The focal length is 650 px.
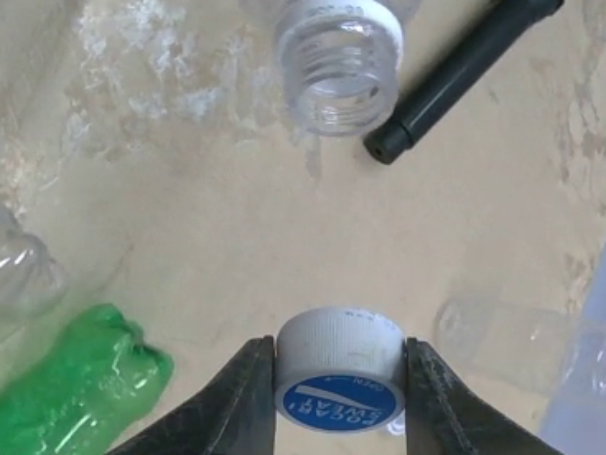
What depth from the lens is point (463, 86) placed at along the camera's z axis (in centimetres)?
47.5

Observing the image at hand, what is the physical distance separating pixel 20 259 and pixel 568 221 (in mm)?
502

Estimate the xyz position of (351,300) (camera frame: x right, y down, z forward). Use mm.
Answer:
(36, 55, 477)

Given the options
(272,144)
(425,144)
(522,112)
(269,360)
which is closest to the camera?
(269,360)

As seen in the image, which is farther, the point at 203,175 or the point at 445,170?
the point at 445,170

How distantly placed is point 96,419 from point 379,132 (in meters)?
0.260

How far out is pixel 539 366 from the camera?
0.453m

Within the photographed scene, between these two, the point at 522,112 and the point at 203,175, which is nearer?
the point at 203,175

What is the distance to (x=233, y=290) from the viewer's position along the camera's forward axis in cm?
42.1

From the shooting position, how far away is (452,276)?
534 millimetres

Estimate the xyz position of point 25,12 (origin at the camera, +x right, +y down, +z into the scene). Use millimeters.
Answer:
(-138, -107, 341)

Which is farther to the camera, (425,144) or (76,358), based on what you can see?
(425,144)

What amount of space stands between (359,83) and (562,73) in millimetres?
500

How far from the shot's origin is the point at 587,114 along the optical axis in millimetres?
616

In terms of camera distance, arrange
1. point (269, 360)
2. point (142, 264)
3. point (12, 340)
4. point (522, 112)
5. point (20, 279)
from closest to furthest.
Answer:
1. point (269, 360)
2. point (20, 279)
3. point (12, 340)
4. point (142, 264)
5. point (522, 112)

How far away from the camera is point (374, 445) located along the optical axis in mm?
84

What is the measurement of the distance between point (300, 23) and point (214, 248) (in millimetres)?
273

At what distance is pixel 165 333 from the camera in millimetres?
398

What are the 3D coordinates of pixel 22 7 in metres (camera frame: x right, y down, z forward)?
(-0.139, -0.109, 0.340)

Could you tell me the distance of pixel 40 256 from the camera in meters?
0.303

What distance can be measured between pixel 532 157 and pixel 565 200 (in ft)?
0.226

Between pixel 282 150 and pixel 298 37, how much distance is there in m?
0.280

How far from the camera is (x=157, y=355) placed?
33.8 centimetres
